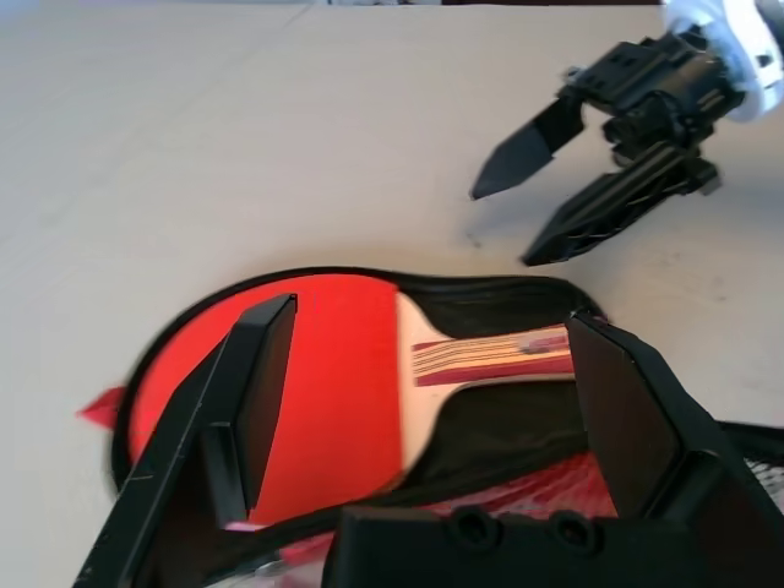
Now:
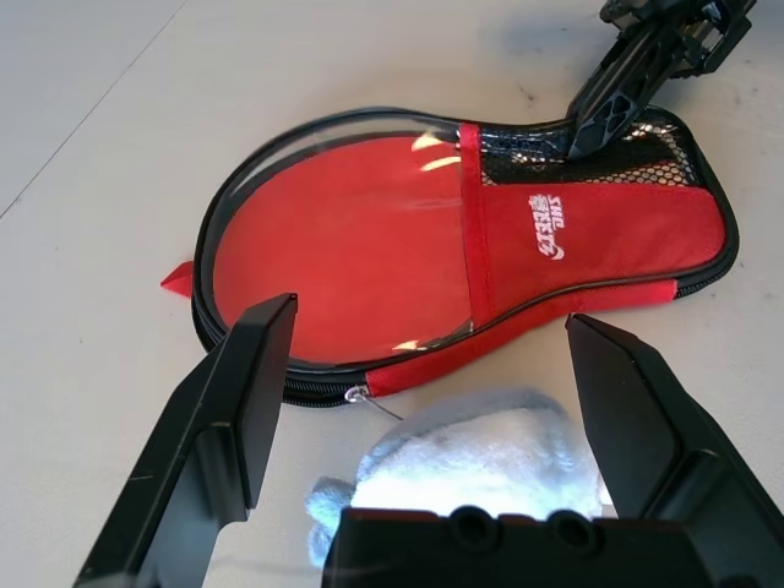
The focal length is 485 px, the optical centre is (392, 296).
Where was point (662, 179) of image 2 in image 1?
hidden
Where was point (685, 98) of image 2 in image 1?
[615, 261]
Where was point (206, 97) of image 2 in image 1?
[167, 218]
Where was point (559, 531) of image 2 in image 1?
on the gripper
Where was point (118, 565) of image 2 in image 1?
on the gripper
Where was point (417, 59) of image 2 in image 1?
[372, 201]
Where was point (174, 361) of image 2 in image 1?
[73, 505]
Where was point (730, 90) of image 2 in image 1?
[654, 257]
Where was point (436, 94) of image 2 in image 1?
[387, 237]
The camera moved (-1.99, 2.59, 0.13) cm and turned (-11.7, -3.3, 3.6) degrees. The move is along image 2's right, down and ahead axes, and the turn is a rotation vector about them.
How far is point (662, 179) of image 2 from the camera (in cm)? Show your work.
Same point in image 1: hidden, so can't triangulate
Estimated depth ≈ 25.5 cm
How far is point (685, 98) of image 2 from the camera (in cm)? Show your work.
Same point in image 1: (615, 261)
Lens distortion: small
With the camera's turn undone = (615, 261) rotated by (11.7, 3.3, -3.6) degrees = (654, 140)
Shift in y = 140 − 98 = 42 px
Pixels from centre = 140 − 296 = -156 px
Depth = (focal length × move down − pixels from centre × move ahead) ÷ shift = (485 × 2.59 − (-156) × 0.13) ÷ 42 = (1256.15 − (-20.28)) ÷ 42 = 1276.43 ÷ 42 = 30.4 cm
